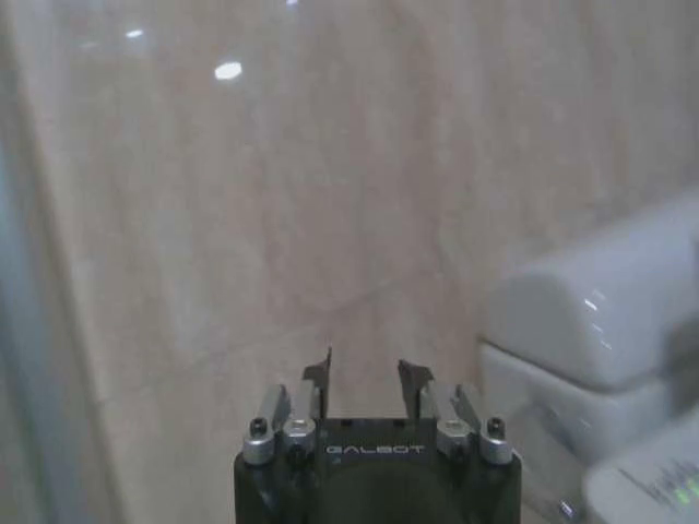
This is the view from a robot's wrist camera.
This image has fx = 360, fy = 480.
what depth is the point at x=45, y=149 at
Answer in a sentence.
The point at x=45, y=149 sits 315 millimeters from the camera.

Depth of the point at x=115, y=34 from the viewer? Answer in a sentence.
The range from the camera to the point at x=115, y=34 is 331 millimeters.

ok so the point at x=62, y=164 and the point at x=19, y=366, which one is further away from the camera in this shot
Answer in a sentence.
Comparing the point at x=19, y=366 and the point at x=62, y=164, the more distant object is the point at x=62, y=164.

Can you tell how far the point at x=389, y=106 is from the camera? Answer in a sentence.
The depth at the point at x=389, y=106 is 373 millimeters.

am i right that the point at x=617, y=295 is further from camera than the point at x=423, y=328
no

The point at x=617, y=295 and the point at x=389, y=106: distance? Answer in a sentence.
The Euclidean distance from the point at x=617, y=295 to the point at x=389, y=106 measures 241 millimeters.

